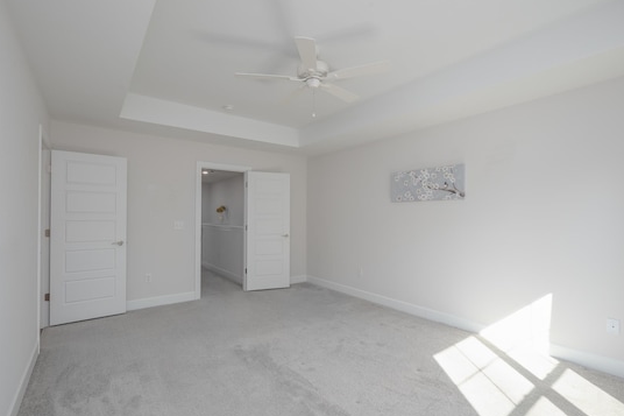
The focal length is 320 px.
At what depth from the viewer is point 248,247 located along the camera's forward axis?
5.28 meters

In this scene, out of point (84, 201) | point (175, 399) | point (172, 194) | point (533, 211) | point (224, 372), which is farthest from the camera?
point (172, 194)

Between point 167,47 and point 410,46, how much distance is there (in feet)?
6.74

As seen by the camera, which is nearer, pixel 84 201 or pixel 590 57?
pixel 590 57

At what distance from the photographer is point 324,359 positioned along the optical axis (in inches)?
111

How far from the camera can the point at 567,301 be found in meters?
2.87

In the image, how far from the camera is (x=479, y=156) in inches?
139

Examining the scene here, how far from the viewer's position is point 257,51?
2801 millimetres

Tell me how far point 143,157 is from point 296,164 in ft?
8.37

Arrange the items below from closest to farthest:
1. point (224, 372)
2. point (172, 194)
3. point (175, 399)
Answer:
1. point (175, 399)
2. point (224, 372)
3. point (172, 194)

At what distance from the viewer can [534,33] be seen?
2527 millimetres

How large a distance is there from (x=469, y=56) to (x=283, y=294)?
3.96 meters

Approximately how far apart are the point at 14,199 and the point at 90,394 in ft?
4.64

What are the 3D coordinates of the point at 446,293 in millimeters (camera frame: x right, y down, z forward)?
(1591, 1009, 3818)

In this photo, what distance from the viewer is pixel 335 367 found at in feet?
8.73

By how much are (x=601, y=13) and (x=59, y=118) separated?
17.0ft

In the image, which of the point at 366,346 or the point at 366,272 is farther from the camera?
the point at 366,272

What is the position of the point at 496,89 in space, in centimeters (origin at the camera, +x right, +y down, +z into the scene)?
(161, -104, 286)

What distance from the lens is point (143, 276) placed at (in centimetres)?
442

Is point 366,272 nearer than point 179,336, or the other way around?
point 179,336

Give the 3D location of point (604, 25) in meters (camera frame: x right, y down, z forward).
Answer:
(1.97, -1.23, 2.22)

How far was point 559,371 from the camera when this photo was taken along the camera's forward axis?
2.65m

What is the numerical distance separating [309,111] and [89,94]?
246 cm
